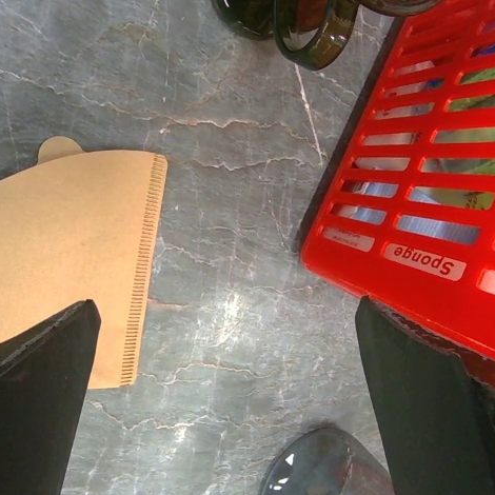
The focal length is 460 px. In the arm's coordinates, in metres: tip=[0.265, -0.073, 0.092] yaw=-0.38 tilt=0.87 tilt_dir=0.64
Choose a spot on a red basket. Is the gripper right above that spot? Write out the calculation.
Red basket: pixel (459, 41)
Spot straight below the gripper: (136, 267)
Gap right in the image ≈ 0.145 m
Gap up in the image ≈ 0.109 m
Image right, in the arm's axes = (cos(yaw), sin(yaw)) = (cos(-0.38), sin(-0.38)) = (0.929, -0.371)
Image up, in the arm's axes = (-sin(yaw), cos(yaw)) = (0.371, 0.929)
Move = gap right × image right + gap up × image up = 0.145 × (0.929, -0.371) + 0.109 × (0.371, 0.929) = (0.175, 0.047) m
Goal = tip + move = (0.265, -0.073) + (0.175, 0.047) = (0.440, -0.026) m
Length of the move = √(0.175² + 0.047²) = 0.181 m
Lined up (within 0.02 m)? 0.181 ≥ 0.02, so no
